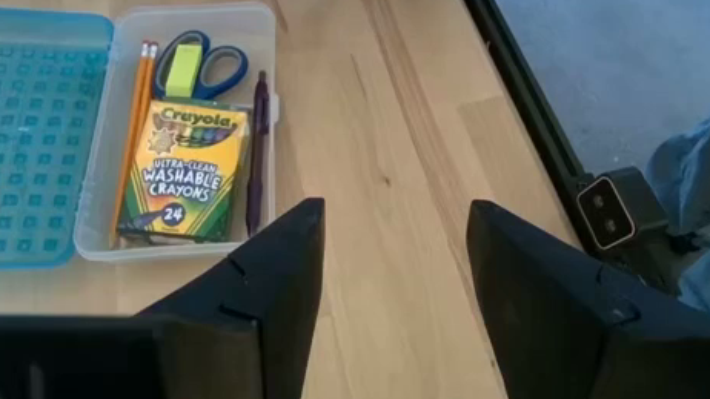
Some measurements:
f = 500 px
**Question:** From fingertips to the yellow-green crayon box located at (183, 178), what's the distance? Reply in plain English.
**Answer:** About 26.7 cm.

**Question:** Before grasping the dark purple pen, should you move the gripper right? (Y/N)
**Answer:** N.

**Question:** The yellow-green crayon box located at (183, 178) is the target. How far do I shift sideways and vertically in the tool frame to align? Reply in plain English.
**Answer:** Move 12.8 cm left and 8.9 cm down.

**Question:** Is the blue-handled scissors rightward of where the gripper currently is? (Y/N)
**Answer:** N.

